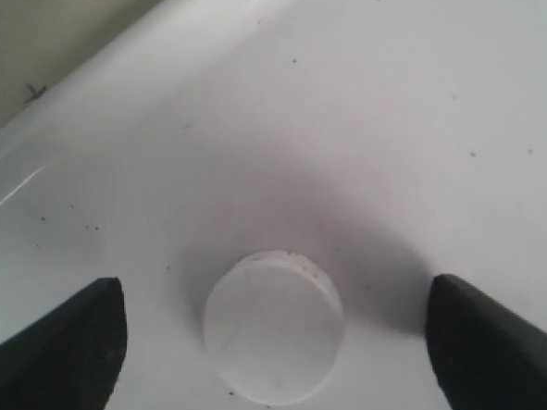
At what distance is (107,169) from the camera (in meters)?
0.144

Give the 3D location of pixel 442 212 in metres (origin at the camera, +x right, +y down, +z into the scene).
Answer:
(0.047, 0.002, 0.127)

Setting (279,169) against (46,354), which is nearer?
(46,354)

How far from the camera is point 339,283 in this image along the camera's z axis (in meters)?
0.134

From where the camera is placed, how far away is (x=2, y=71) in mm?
148

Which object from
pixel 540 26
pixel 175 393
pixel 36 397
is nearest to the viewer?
pixel 36 397

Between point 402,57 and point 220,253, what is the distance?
0.254ft

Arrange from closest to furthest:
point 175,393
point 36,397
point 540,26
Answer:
point 36,397 < point 540,26 < point 175,393

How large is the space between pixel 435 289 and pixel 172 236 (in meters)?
0.078

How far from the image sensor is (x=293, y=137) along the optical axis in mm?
133

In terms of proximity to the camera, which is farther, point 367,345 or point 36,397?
point 367,345

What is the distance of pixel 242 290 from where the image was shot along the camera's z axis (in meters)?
0.124

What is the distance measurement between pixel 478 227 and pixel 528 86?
0.039 metres

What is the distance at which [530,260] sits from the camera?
4.90 inches

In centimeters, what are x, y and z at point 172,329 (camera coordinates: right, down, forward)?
(-3.2, 3.9, 14.6)

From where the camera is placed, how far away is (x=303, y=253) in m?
0.134

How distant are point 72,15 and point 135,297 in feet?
0.300

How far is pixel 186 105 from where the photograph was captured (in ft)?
0.457

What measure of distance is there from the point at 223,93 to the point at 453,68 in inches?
2.57

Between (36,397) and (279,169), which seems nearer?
(36,397)

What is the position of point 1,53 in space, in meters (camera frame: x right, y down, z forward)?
(-0.088, -0.049, 0.148)

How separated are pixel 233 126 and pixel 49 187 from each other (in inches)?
2.48

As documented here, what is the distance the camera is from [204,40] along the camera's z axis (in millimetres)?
134
